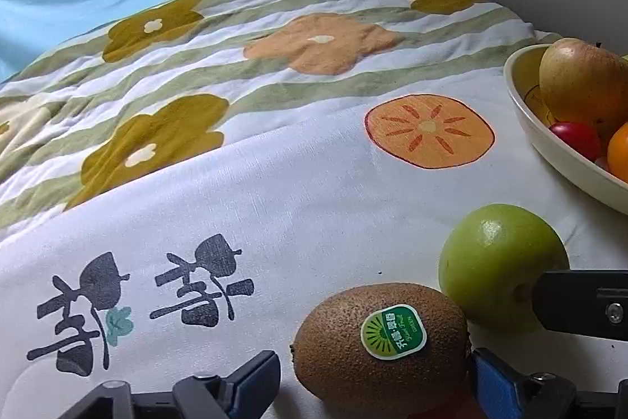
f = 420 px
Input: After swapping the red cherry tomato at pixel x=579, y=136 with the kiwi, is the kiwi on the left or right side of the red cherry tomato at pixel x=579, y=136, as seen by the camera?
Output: right
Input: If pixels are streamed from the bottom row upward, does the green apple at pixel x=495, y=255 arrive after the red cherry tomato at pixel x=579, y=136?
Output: no
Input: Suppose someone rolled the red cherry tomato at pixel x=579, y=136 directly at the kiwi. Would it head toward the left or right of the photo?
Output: left
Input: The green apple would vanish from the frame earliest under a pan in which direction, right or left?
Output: left
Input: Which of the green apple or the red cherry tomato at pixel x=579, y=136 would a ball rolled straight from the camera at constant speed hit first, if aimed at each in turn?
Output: the green apple
